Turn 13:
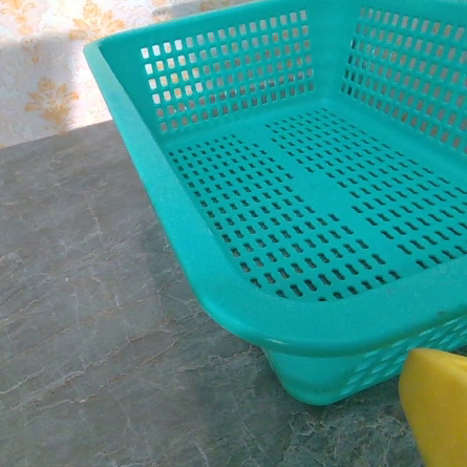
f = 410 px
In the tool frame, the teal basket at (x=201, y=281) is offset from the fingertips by 0.1 centimeters to the right, 0.8 centimeters up and 2.3 centimeters forward.
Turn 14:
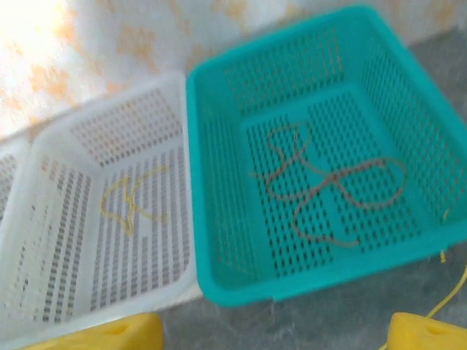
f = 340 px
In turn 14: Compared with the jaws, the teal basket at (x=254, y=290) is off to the left.
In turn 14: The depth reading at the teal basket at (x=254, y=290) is 27.0 centimeters.
